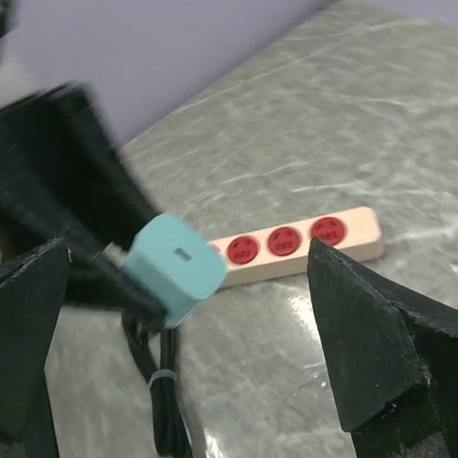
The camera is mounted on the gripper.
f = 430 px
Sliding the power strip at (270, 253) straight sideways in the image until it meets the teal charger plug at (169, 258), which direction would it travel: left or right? left
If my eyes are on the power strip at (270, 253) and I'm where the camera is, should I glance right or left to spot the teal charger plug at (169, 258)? left
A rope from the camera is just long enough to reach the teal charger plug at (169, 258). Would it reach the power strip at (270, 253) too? no
